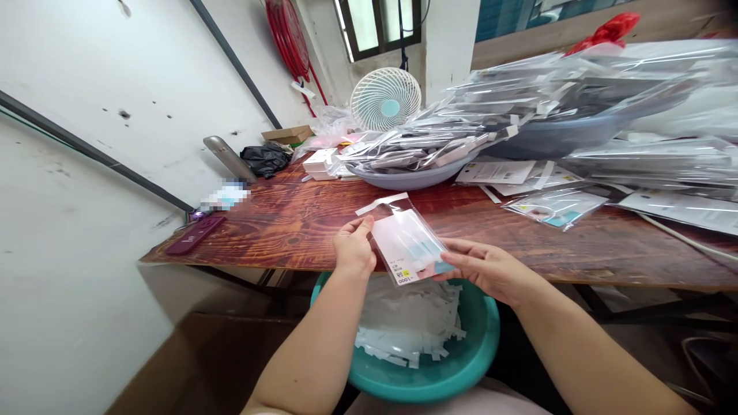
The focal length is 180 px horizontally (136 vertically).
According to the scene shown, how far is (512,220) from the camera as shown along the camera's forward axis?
0.345m

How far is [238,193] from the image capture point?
72.6 centimetres

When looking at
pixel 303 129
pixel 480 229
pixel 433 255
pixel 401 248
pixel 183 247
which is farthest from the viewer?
pixel 303 129

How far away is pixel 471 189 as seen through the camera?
44.0cm

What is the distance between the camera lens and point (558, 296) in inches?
7.41

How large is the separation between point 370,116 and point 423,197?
14.60 inches

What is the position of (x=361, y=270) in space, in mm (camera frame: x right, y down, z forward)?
(1, 119, 259)

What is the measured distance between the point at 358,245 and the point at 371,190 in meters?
0.306

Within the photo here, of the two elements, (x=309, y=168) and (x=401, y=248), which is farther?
(x=309, y=168)

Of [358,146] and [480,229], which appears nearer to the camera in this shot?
[480,229]

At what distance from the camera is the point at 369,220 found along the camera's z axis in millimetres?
313

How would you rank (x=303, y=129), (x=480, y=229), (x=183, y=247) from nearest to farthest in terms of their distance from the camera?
(x=480, y=229) → (x=183, y=247) → (x=303, y=129)

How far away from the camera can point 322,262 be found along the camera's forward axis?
0.358m

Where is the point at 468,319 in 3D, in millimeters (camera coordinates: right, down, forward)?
(194, 269, 326)

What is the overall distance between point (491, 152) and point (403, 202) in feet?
1.209

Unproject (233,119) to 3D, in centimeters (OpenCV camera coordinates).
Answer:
(-58.3, -53.7, 82.8)

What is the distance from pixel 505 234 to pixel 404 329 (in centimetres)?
30.1

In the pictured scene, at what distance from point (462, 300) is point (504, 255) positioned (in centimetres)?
20.7

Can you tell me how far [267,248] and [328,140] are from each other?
29.23 inches

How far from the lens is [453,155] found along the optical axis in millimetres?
346

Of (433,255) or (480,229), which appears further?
(480,229)

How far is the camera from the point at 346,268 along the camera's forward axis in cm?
25.5

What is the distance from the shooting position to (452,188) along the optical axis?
0.455 meters
